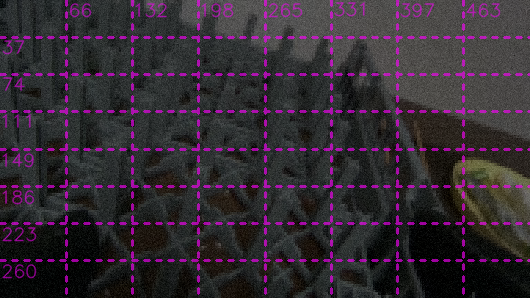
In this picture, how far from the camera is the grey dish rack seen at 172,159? 0.312 m
